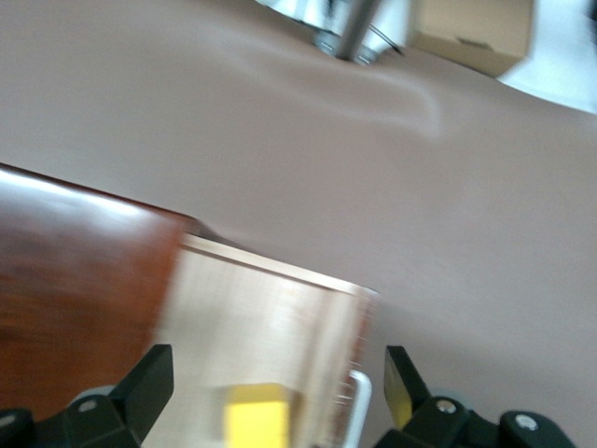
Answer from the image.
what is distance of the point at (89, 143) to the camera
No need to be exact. 474 mm
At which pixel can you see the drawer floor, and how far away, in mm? (252, 318), 361 mm
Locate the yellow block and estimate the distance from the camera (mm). (256, 416), 316 mm
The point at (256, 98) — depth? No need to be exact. 510 mm
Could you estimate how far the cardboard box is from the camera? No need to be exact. 522 mm
